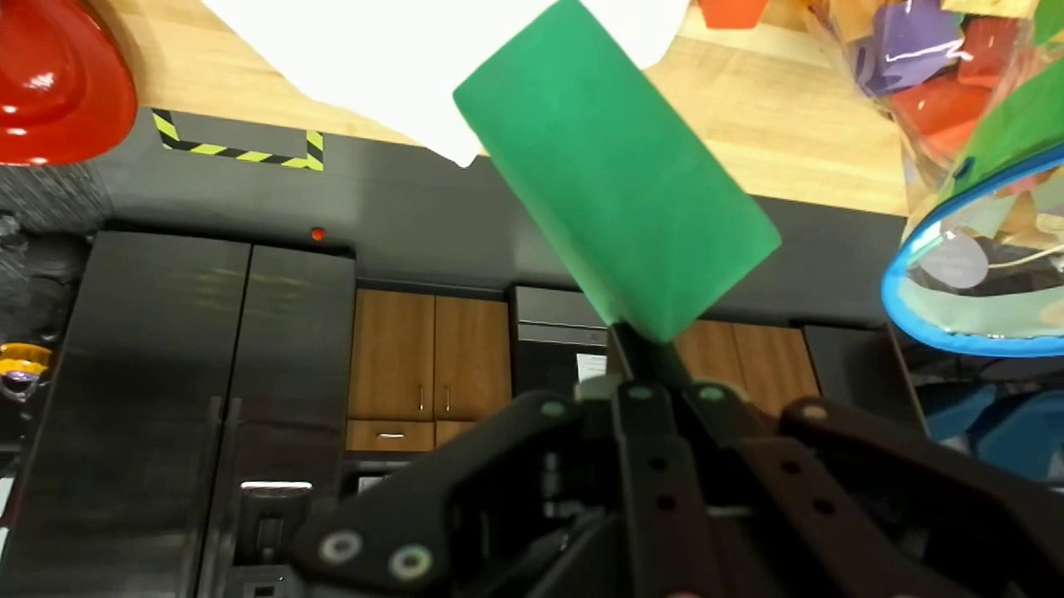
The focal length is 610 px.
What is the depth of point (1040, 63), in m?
0.244
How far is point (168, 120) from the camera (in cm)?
173.7
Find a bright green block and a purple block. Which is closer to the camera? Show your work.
Bright green block: at (659, 233), depth: about 14.4 cm
Purple block: at (918, 38), depth: about 36.3 cm
Compare the depths: 14.4 < 36.3
Closer: bright green block
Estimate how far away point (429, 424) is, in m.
2.397
